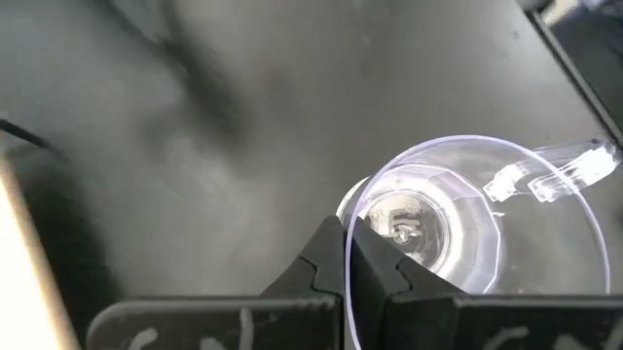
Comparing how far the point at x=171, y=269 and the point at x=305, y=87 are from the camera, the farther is the point at x=305, y=87.
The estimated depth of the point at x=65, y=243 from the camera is 20.7 cm.
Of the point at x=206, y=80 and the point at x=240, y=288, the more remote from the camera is the point at x=206, y=80.
